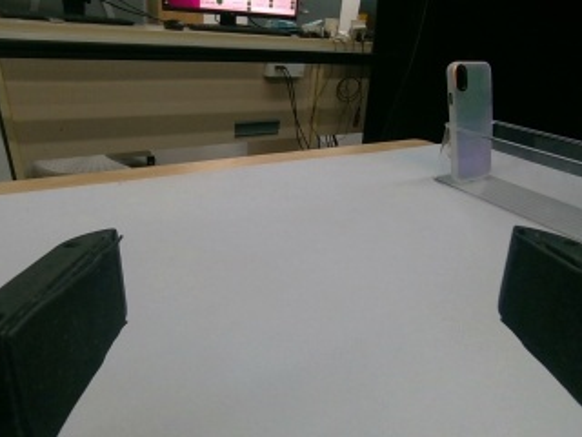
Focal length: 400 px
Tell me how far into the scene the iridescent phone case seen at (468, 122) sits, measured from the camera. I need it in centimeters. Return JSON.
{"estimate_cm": 49.9}
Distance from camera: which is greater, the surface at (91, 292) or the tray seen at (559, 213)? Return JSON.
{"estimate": "tray seen at (559, 213)"}
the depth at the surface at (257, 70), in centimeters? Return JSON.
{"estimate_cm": 156.7}
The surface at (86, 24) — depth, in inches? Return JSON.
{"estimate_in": 49.2}
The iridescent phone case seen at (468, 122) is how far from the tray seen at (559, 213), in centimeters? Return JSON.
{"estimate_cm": 14.8}
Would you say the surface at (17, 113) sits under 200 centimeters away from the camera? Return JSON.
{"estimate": true}
